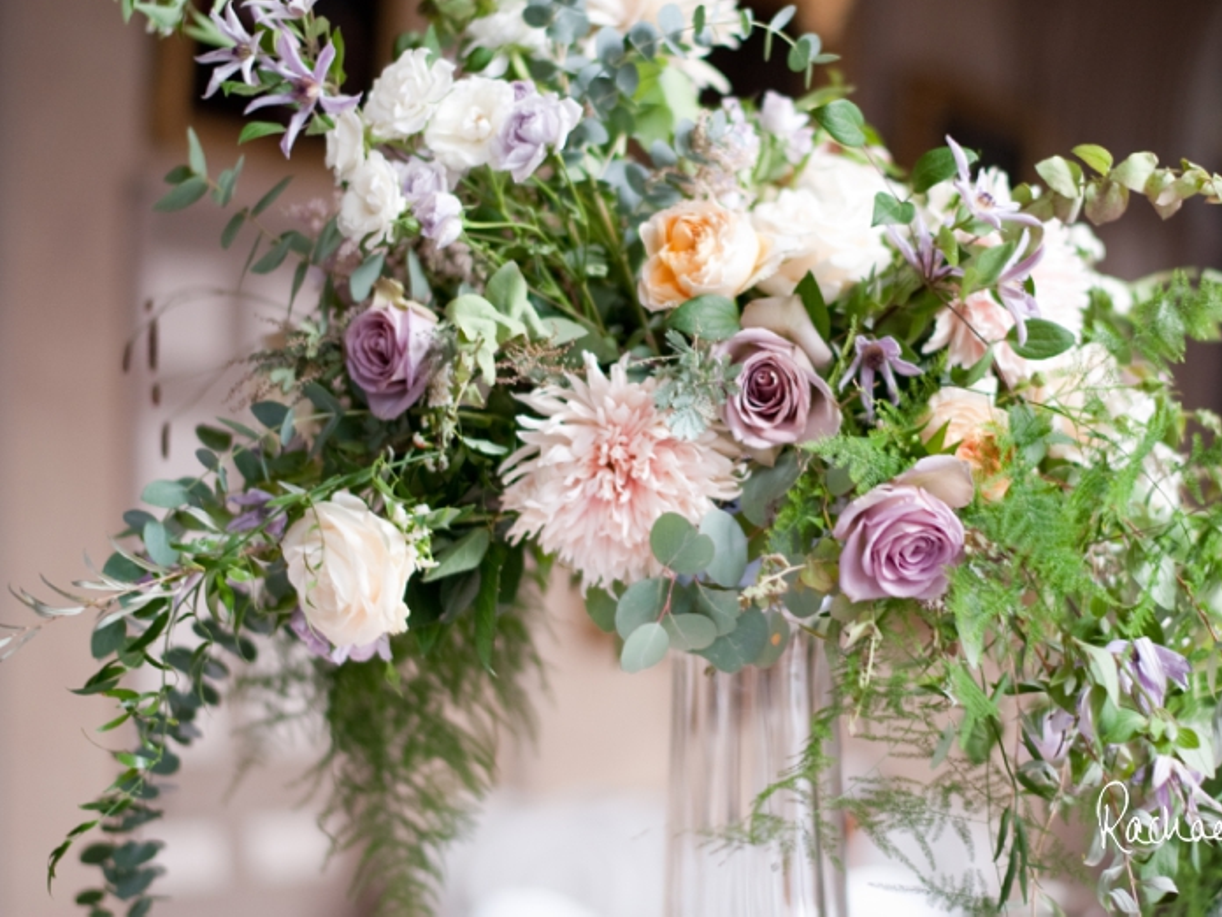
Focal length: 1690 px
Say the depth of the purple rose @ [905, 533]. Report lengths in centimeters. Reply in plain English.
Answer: Looks like 86.1 centimeters.
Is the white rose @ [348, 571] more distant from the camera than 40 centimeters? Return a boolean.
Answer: True
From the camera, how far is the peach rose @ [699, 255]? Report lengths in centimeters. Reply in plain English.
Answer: 92.3 centimeters.
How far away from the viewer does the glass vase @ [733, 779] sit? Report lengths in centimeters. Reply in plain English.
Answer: Estimated at 103.2 centimeters.
